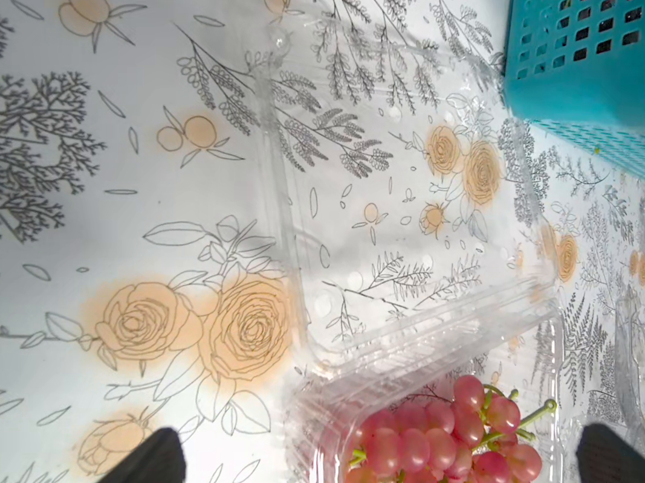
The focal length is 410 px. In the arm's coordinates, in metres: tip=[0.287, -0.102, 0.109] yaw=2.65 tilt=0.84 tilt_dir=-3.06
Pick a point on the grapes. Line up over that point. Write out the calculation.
Grapes: at (442, 462)
Going straight down, the gripper lands at: (219, 340)
Error right in the picture ≈ 0.099 m
Error up in the picture ≈ -0.075 m
Picture right, in the arm's axes = (cos(yaw), sin(yaw)) = (cos(2.65), sin(2.65)) = (-0.882, 0.472)
Picture up, in the arm's axes = (-sin(yaw), cos(yaw)) = (-0.472, -0.882)
Move = error right * picture right + error up * picture up = 0.099 * (-0.882, 0.472) + (-0.075) * (-0.472, -0.882) = (-0.052, 0.113) m
Target = tip + move = (0.287, -0.102) + (-0.052, 0.113) = (0.235, 0.011) m
Length of the move = sqrt((-0.052)^2 + 0.113^2) = 0.124 m
Lined up to begin with (within 0.02 m)? 0.124 >= 0.02, so no
